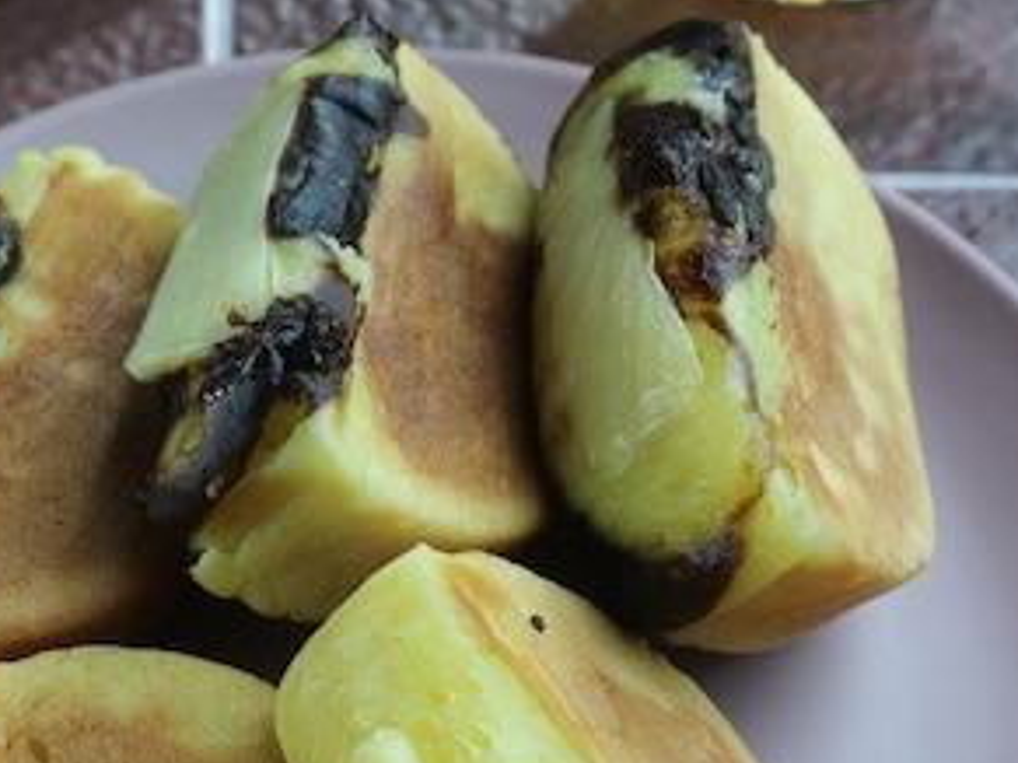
the spot at pixel column 991, row 61 minus the dark chocolate filling at column 288, row 323 depth:
7.4 inches.
the spot at pixel column 666, row 596/the spot at pixel column 152, row 148 closer to camera:
The spot at pixel column 666, row 596.
line length the dark chocolate filling at column 288, row 323 to the spot at pixel column 991, row 61:
8.9 inches.
the spot at pixel column 211, row 498 depth value:
16.6 inches.
line length the spot at pixel column 152, row 148 to the spot at pixel column 666, row 596:
5.1 inches.
